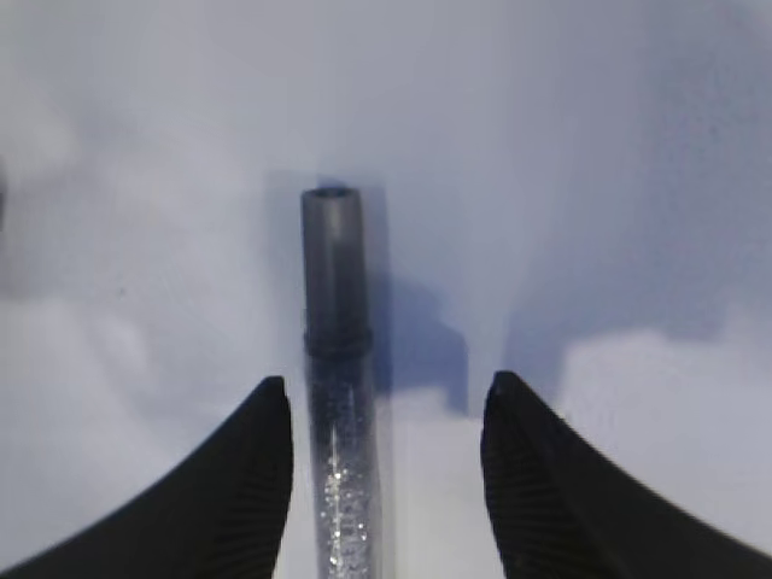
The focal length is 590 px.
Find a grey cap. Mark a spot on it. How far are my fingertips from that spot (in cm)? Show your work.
Where the fingertips would meet: pixel (382, 390), depth ≈ 12.1 cm
Grey cap: pixel (335, 272), depth ≈ 11.2 cm
Forward = object depth - fingertip depth = 11.2 - 12.1 = -0.9 cm
Right of the fingertips ≈ -0.9 cm
Down from the fingertips ≈ -2.4 cm
Distance = √(forward² + right² + down²) = √((-0.9)² + (-0.9)² + (-2.4)²) = 2.7 cm
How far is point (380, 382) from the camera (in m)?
0.131
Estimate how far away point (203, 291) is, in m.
0.128
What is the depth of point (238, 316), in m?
0.130
